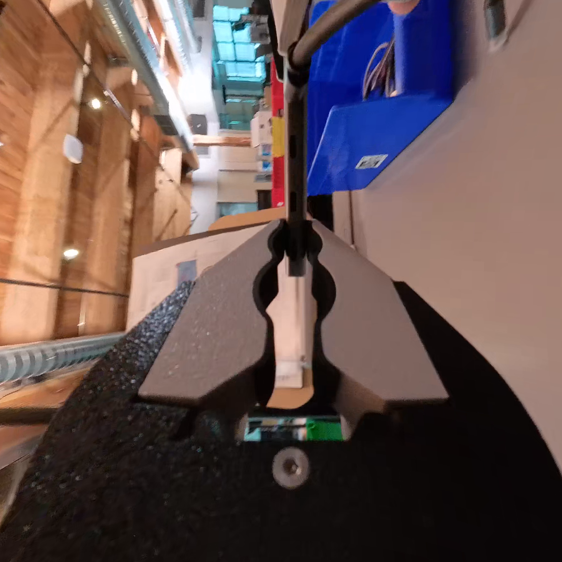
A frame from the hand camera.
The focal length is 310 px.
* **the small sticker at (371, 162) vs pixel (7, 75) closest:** the small sticker at (371, 162)
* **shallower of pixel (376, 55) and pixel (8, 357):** pixel (376, 55)
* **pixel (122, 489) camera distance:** 5 centimeters
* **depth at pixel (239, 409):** 7 centimeters
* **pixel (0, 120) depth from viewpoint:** 295 centimeters
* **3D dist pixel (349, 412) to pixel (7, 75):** 446 centimeters
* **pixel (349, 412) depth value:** 7 centimeters
